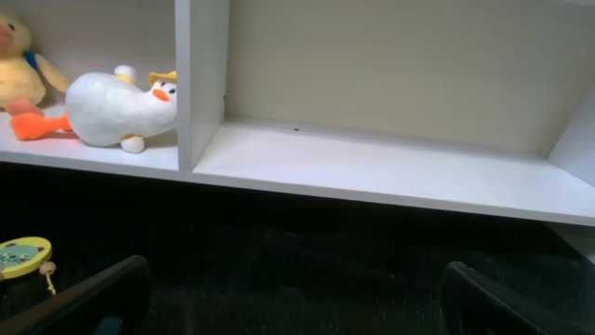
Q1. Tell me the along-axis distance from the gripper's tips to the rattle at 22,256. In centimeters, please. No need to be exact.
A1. 13 cm

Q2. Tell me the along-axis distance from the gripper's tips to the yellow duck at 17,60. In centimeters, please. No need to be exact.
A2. 30 cm

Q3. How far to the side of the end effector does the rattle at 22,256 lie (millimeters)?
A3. 256 mm to the left

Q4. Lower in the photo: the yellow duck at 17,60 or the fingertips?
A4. the fingertips

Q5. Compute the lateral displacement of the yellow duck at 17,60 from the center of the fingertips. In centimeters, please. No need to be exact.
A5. 34 cm to the left

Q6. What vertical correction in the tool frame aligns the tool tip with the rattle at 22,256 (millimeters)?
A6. 129 mm down

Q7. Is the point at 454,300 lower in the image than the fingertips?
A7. yes

